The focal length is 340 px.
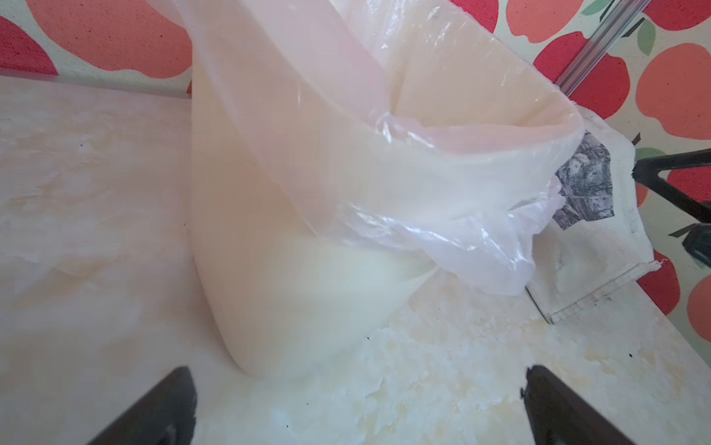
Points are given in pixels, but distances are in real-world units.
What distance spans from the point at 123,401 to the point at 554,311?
503 millimetres

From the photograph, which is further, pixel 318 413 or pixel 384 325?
pixel 384 325

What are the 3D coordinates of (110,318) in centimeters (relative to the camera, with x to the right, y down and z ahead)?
(-20.0, 7.1, 28.6)

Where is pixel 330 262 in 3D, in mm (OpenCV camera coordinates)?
(-13, 18, 172)

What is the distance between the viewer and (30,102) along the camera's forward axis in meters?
0.372

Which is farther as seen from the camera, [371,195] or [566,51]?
[566,51]

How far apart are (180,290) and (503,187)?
293 millimetres

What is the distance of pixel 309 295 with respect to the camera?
195mm

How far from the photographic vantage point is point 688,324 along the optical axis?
630 millimetres

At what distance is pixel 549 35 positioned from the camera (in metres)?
0.671

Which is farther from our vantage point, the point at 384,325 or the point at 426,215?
the point at 384,325

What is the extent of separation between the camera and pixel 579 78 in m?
0.751

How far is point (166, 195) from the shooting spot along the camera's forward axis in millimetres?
370

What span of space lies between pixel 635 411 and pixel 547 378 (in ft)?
1.651

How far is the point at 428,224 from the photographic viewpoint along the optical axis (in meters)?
0.133

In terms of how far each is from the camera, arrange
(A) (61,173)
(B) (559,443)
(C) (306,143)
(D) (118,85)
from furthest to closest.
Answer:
(D) (118,85)
(A) (61,173)
(C) (306,143)
(B) (559,443)

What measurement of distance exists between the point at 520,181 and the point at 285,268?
0.403 feet

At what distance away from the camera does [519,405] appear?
15.11 inches

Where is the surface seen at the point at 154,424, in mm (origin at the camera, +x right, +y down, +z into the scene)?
(-45, 42, 81)

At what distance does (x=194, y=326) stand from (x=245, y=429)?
91mm

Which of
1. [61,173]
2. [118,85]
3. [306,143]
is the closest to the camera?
[306,143]

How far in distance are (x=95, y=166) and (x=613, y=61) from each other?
3.101 feet

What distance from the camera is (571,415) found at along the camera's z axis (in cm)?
7.8
